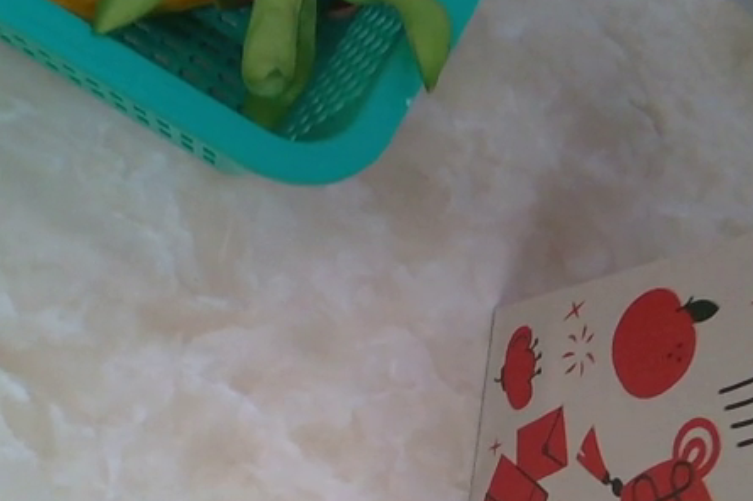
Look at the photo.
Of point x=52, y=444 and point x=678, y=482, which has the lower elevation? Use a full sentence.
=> The one that's lower is point x=52, y=444.
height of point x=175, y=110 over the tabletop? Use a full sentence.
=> Point x=175, y=110 is 10.4 cm above the tabletop.
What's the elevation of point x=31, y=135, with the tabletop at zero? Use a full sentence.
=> Measured up from the tabletop, point x=31, y=135 is at 0.0 cm.
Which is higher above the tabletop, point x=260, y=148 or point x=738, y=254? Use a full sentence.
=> Of point x=260, y=148 and point x=738, y=254, point x=738, y=254 is higher.
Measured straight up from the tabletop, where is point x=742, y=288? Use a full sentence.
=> Relative to the tabletop, the height of point x=742, y=288 is 14.2 cm.
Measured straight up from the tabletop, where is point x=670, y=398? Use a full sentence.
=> Relative to the tabletop, the height of point x=670, y=398 is 11.9 cm.
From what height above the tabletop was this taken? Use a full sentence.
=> The lens's height over the tabletop is 28.8 cm.
